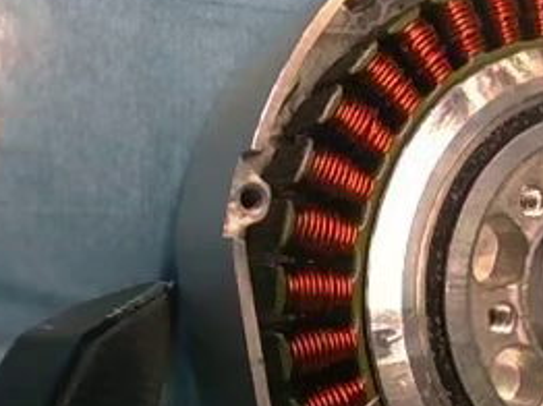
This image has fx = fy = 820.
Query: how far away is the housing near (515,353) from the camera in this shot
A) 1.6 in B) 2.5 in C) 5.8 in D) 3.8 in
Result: D
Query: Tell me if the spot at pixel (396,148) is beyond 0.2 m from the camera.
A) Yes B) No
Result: B
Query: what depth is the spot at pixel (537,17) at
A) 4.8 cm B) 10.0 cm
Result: B
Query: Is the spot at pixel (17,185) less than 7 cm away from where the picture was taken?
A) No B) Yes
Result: A
